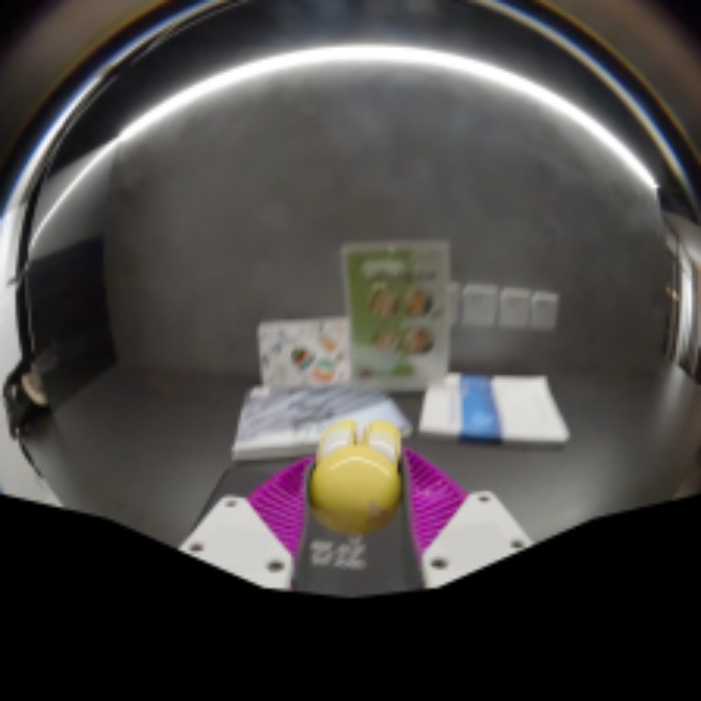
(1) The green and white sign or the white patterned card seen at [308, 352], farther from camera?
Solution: The white patterned card.
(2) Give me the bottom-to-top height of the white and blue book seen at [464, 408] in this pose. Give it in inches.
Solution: It stands 1.3 inches high.
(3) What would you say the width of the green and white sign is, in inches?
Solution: Close to 7.7 inches.
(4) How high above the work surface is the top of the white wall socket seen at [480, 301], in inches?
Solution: Its top is 9.3 inches up.
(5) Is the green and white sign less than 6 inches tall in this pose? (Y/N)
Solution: N.
